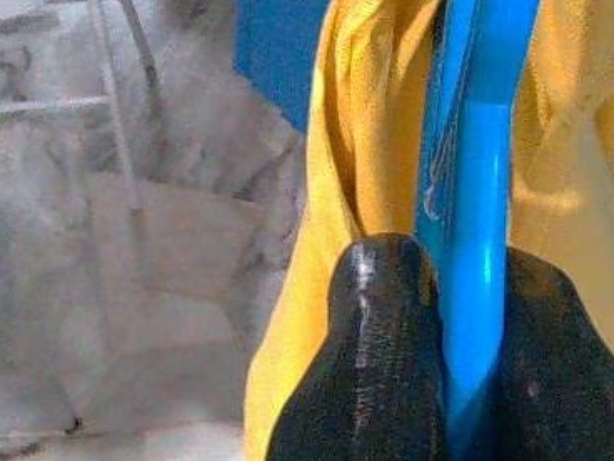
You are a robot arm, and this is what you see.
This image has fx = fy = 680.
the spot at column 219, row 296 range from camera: 102.8 centimeters
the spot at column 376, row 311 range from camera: 7.0 centimeters
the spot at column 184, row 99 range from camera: 132.9 centimeters
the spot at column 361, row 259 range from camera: 7.9 centimeters
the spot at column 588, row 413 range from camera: 6.0 centimeters
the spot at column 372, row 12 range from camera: 13.0 centimeters
